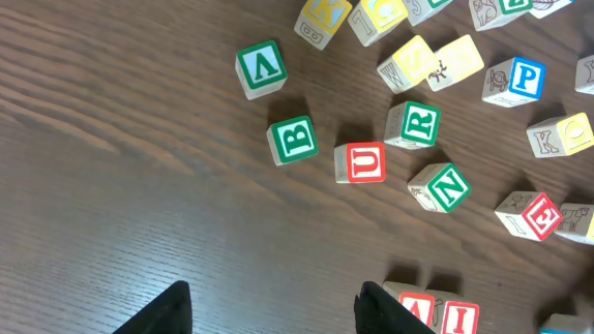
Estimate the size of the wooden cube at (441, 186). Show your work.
True size ≈ 4.0 cm
Opposite edges: (420, 204), (459, 172)
Size in pixels = √((459 − 420)² + (204 − 172)²) = 50 px
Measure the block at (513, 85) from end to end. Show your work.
True size ≈ 4.2 cm
Opposite edges: (510, 107), (519, 57)
Size in pixels = √((519 − 510)² + (107 − 57)²) = 51 px
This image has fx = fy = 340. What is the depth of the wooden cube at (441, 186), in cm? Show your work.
Depth = focal length × true size / size in pixels = 340 × 4.0 / 50 = 27.2 cm
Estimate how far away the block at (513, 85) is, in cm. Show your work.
Depth = focal length × true size / size in pixels = 340 × 4.2 / 51 = 28.0 cm
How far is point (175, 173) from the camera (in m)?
0.266
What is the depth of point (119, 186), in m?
0.261
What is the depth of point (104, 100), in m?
0.259
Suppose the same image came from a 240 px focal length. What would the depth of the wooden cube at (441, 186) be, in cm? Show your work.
Depth = focal length × true size / size in pixels = 240 × 4.0 / 50 = 19.2 cm
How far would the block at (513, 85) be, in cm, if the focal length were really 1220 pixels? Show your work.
Depth = focal length × true size / size in pixels = 1220 × 4.2 / 51 = 100.5 cm
